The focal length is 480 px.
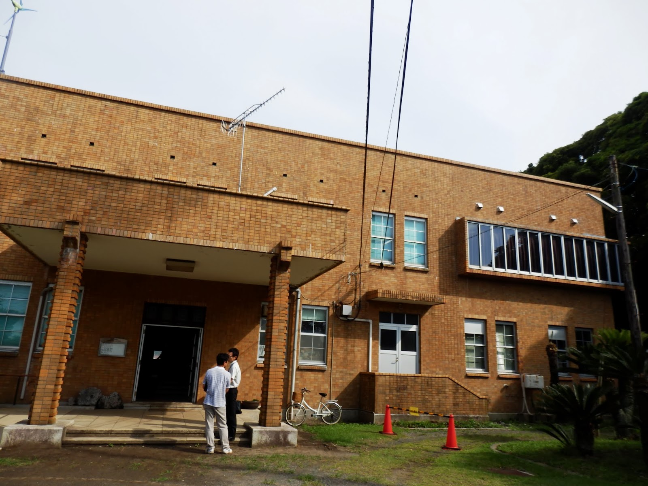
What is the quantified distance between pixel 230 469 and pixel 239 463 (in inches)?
15.1

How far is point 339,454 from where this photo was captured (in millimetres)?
9211

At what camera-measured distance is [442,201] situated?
1716 centimetres

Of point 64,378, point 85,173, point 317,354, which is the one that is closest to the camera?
point 85,173

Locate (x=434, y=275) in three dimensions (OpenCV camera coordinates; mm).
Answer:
(3763, 1094, 16359)

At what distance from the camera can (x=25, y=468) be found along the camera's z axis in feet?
23.2

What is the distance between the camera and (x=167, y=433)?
9.49m

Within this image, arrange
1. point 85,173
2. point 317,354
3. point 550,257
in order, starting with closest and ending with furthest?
point 85,173 → point 317,354 → point 550,257

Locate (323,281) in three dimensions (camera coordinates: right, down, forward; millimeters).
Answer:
(-19, 1205, 15000)

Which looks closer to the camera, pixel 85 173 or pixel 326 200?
pixel 85 173

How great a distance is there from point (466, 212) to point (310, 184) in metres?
5.88

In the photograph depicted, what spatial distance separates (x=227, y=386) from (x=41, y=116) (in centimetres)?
999

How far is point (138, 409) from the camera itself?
12.2 metres

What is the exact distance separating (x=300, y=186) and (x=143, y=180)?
6.49m

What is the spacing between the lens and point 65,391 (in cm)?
1218

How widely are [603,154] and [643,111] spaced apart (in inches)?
129

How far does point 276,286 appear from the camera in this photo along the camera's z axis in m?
10.3

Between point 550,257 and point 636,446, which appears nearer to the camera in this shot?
point 636,446

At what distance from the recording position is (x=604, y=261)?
18625 millimetres

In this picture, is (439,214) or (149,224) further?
(439,214)

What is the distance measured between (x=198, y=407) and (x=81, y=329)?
3.69 meters

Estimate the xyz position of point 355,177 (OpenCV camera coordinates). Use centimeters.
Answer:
(105, -220, 1617)

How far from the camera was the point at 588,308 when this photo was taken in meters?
18.2
